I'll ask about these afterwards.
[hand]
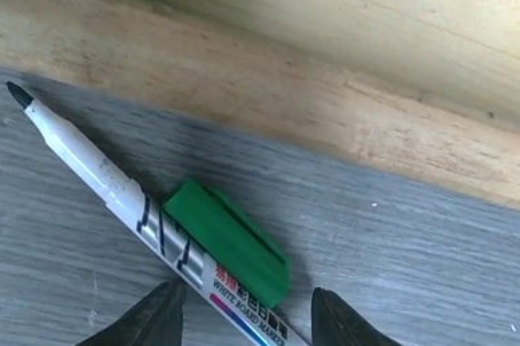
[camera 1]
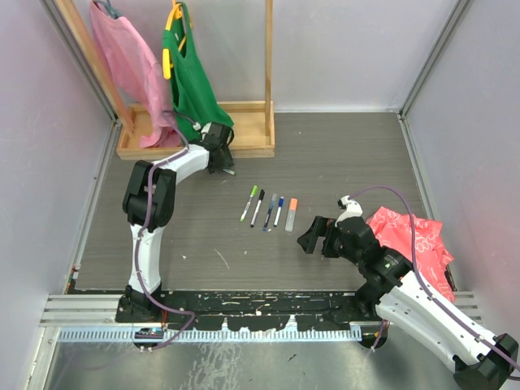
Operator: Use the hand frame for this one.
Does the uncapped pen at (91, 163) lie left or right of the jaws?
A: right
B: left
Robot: B: left
